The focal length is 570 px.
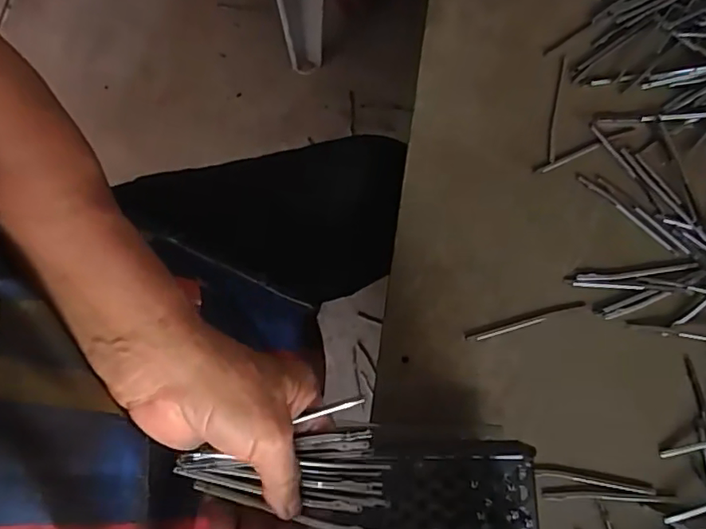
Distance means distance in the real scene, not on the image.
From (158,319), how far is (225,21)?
3.173 feet

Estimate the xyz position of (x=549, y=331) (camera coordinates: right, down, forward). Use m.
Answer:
(0.162, 0.055, 0.467)

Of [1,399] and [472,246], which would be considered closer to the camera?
[1,399]

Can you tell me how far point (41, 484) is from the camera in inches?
9.11

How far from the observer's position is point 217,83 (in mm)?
1074

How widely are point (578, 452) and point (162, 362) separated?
338mm

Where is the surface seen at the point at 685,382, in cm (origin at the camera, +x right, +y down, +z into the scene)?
(26.9, 9.6, 45.9)

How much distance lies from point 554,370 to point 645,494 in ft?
0.371

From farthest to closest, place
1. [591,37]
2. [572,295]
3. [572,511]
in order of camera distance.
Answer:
[591,37], [572,295], [572,511]

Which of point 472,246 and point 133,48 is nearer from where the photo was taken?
point 472,246

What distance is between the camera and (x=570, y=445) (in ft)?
1.465

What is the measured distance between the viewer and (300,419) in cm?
31.0

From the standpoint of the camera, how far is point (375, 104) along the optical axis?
1071mm

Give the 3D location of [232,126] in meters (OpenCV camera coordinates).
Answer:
(-0.233, -0.267, 1.096)

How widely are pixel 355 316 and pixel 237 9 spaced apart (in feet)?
2.106

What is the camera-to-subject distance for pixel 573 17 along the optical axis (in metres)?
0.539

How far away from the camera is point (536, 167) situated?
0.504m

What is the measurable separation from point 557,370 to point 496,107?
0.779 feet

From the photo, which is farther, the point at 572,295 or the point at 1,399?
the point at 572,295

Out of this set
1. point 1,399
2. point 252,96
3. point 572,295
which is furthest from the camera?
point 252,96

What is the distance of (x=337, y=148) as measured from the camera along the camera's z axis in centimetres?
54.1

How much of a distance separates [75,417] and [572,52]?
1.658ft

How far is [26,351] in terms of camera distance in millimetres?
253
